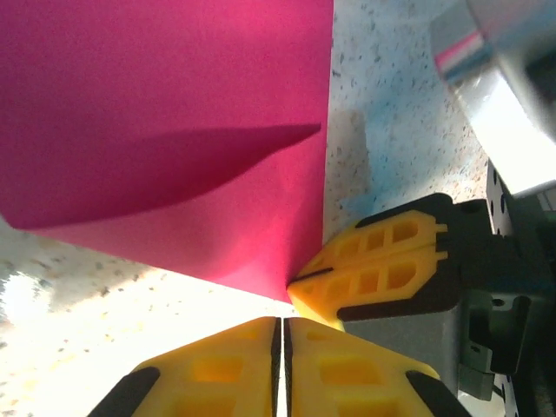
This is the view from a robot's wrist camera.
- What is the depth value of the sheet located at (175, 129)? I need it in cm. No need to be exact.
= 9
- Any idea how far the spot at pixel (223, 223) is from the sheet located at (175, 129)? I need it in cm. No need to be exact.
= 3
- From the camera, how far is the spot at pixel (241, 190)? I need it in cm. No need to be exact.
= 11
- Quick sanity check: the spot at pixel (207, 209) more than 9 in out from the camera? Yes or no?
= no
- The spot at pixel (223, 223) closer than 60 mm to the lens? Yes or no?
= no
